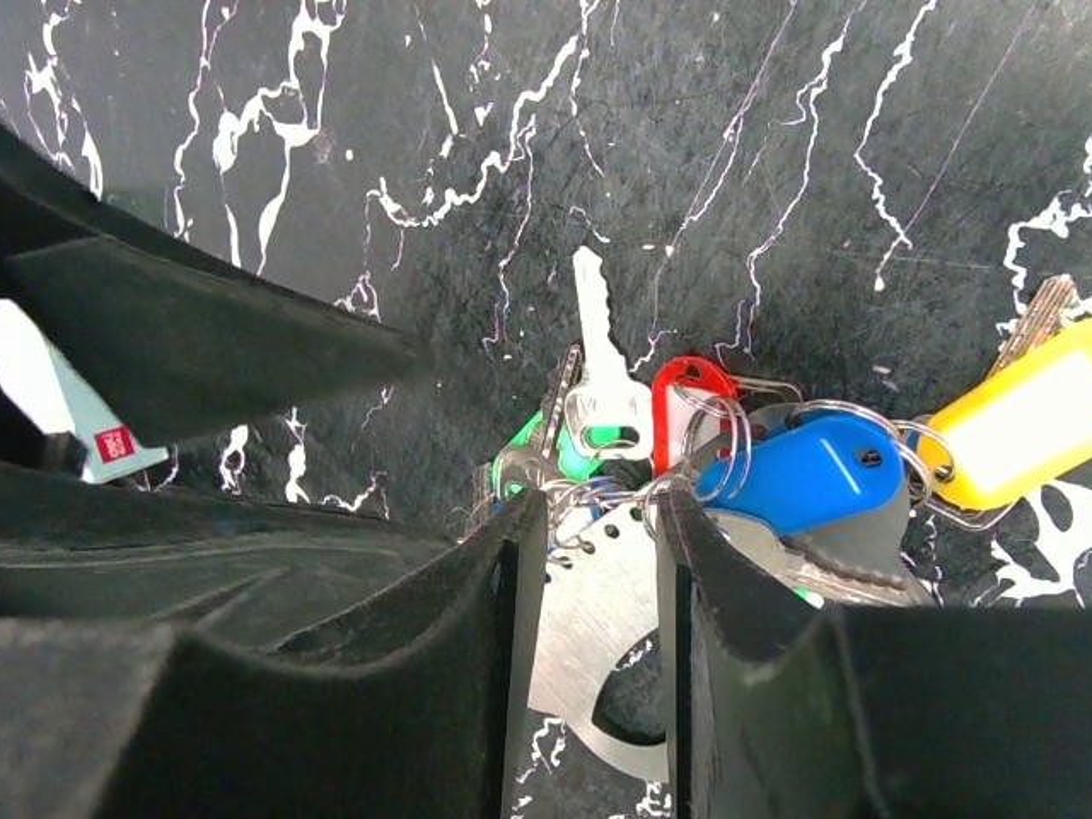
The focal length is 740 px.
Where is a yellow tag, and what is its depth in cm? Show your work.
Position in the image: (1089, 388)
Opposite edges: (1021, 359), (1078, 463)
Apparent span = √((1078 - 1021)² + (463 - 359)²) = 119 px
Physical span ≈ 2.2 cm
Depth = focal length × physical span / apparent span = 740 × 2.2 / 119 = 13.7 cm
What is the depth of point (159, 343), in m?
0.175
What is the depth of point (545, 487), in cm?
20.1
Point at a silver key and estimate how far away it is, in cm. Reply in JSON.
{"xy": [606, 401], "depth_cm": 18.7}
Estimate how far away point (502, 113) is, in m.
0.182
